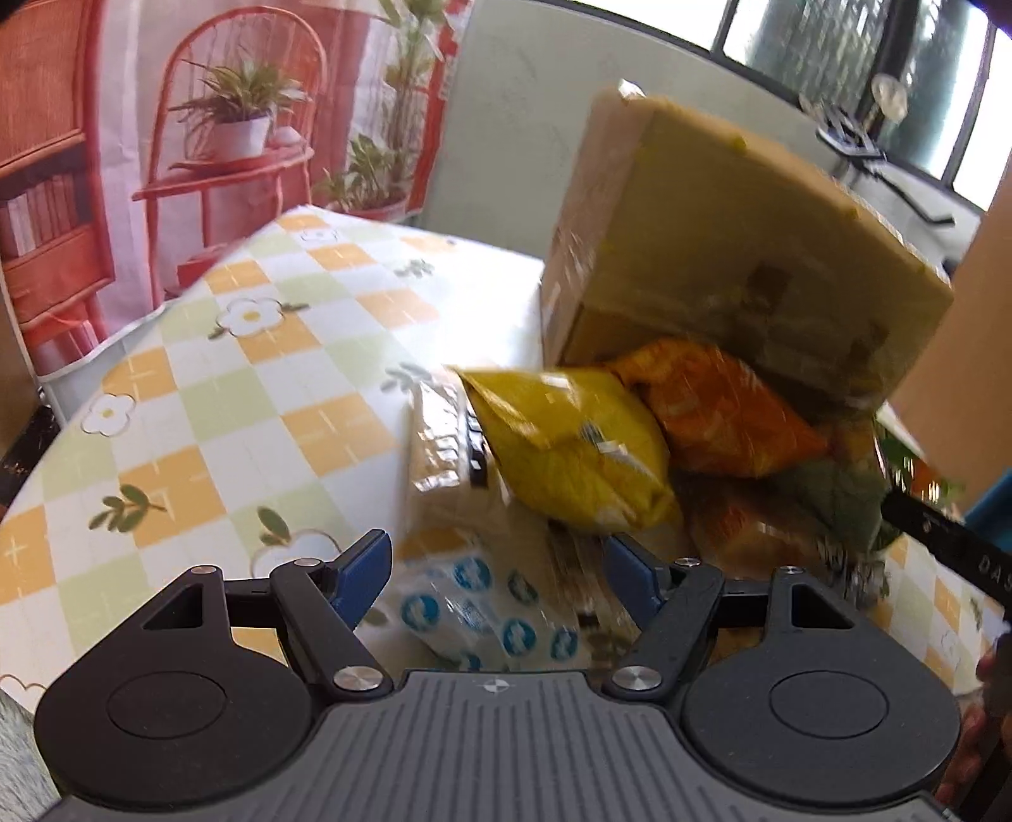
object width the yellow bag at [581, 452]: 0.08 meters
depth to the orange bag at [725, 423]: 0.20 meters
